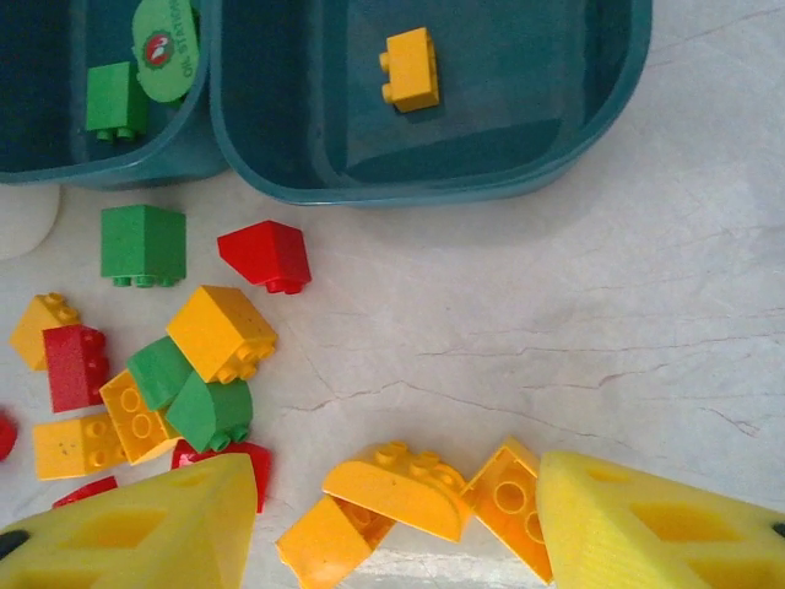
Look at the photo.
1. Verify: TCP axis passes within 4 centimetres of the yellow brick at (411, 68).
No.
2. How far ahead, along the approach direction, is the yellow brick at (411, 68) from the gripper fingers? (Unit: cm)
~17.8 centimetres.
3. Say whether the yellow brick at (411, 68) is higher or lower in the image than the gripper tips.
Higher.
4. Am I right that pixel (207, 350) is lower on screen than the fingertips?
No.
